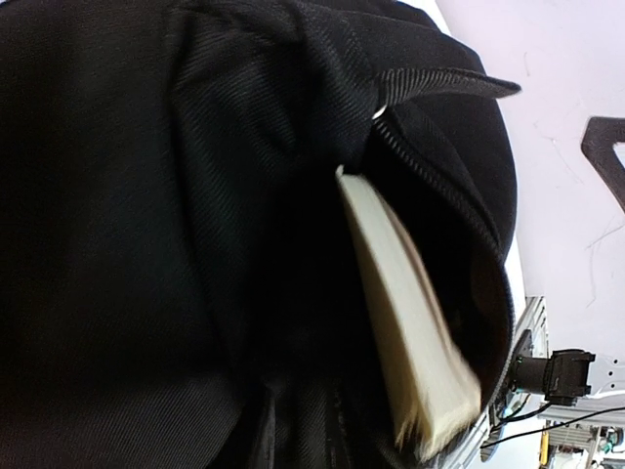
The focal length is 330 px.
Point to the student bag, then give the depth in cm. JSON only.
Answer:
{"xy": [118, 244], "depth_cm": 7.3}

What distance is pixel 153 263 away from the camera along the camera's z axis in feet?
0.260

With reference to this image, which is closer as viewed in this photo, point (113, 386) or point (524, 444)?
point (113, 386)

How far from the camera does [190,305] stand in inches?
3.35

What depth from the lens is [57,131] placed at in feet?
0.198

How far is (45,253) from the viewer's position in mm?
61

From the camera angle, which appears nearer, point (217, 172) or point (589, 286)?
point (217, 172)

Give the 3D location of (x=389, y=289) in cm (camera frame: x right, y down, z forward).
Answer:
(1.9, 1.4, 7.2)

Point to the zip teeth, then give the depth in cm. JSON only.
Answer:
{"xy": [439, 185], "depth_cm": 8.0}

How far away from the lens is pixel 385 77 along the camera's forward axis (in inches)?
3.12

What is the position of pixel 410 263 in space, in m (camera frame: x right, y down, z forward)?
(0.025, 0.008, 0.076)

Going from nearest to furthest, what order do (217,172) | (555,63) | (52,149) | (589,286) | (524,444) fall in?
(52,149) < (217,172) < (555,63) < (589,286) < (524,444)

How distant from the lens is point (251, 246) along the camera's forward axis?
9.0 centimetres

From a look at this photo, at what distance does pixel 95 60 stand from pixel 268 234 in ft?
0.215

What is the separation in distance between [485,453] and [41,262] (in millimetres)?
597

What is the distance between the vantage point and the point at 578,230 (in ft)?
1.519

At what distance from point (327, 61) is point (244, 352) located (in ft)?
0.267

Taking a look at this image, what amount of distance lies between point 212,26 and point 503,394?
0.568 m

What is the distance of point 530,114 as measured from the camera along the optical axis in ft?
1.563
